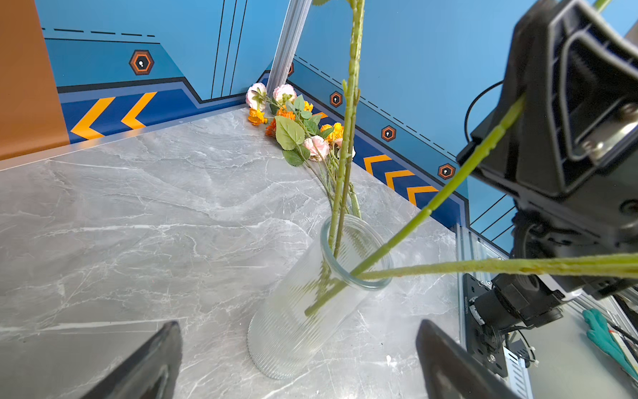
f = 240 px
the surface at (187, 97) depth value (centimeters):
56.1
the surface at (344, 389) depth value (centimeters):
31.7
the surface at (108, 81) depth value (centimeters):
39.3
